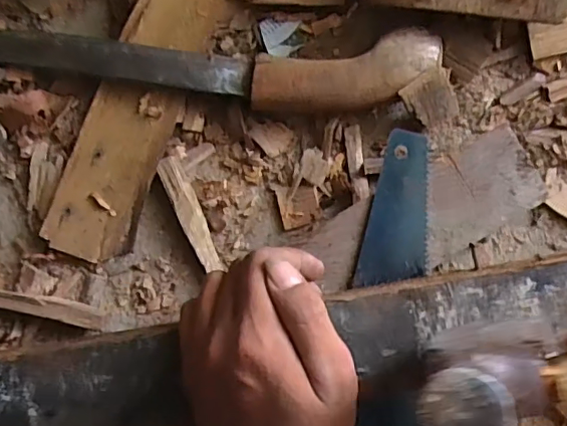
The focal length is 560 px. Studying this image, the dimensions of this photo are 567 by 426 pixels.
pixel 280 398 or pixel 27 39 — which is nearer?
pixel 280 398

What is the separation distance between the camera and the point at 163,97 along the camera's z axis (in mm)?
417

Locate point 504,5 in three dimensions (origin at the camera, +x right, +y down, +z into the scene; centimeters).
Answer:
(14.6, -13.7, 37.1)

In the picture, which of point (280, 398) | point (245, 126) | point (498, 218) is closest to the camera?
point (280, 398)

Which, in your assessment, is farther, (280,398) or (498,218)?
(498,218)

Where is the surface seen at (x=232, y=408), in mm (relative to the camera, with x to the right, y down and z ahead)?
(-24, 93, 267)

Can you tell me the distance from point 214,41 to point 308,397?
0.917 feet

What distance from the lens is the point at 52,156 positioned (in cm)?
42.6

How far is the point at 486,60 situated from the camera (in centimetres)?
40.2

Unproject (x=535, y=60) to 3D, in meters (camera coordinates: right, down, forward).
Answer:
(0.180, -0.108, 0.399)

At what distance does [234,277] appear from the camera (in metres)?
0.282

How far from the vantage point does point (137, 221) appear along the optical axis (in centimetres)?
41.7

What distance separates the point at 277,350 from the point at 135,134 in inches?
9.01

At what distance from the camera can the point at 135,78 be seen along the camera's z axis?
0.413 meters

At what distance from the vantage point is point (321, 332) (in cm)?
25.7

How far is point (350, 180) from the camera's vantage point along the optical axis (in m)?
0.403

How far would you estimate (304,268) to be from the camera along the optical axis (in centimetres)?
29.9

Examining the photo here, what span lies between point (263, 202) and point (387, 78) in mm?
124

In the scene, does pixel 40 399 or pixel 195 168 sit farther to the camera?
pixel 195 168

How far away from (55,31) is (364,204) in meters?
0.282

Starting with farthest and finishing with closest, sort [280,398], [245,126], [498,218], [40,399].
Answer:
[245,126] > [498,218] > [40,399] > [280,398]

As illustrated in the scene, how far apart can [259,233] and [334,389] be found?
17.5 cm

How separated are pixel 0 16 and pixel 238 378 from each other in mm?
360
